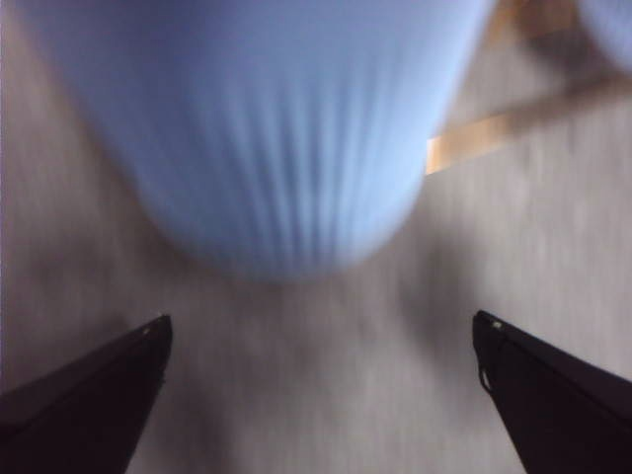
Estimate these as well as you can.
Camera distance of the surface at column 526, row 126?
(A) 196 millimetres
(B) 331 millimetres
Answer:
A
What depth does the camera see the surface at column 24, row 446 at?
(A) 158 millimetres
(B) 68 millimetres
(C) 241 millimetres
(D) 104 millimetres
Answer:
B
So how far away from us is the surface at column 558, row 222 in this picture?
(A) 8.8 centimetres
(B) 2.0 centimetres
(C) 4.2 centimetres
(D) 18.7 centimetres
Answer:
D
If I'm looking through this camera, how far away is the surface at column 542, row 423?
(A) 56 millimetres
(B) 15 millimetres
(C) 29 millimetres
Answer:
A
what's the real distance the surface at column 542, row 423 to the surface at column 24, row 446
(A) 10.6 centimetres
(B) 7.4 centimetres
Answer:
B
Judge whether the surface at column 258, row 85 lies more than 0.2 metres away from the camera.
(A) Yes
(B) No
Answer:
B
